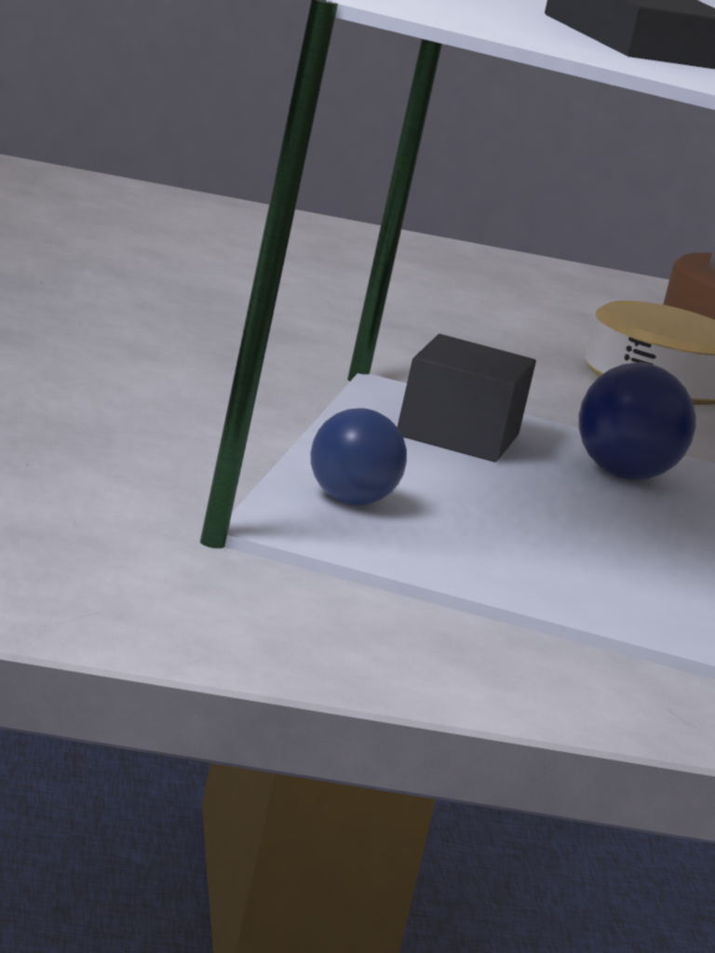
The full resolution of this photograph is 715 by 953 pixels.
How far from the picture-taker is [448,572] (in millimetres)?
1263

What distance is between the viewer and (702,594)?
1.31 meters

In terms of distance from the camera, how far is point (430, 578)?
1251 mm

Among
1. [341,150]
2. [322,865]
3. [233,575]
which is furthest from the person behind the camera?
[341,150]

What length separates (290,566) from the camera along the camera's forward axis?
1245 mm

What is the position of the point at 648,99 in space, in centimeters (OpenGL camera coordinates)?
(48.2, 62.6, -495.3)

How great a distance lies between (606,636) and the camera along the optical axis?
122.8cm

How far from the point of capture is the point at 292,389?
1.50 metres

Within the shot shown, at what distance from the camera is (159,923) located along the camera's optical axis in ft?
9.85

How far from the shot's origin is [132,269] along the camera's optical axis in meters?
1.66

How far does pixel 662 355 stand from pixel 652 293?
0.863 ft

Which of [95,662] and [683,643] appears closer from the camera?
[95,662]

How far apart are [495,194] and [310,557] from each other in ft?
12.86

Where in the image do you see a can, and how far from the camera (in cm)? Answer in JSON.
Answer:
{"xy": [655, 343], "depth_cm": 162.1}

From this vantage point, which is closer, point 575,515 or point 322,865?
point 575,515

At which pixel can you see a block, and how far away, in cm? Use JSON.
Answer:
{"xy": [465, 397], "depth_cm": 142.7}

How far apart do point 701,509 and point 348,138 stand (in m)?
3.87

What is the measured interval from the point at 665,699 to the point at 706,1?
0.41 m

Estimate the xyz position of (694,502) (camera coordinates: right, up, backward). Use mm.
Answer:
(163, -12, -1440)
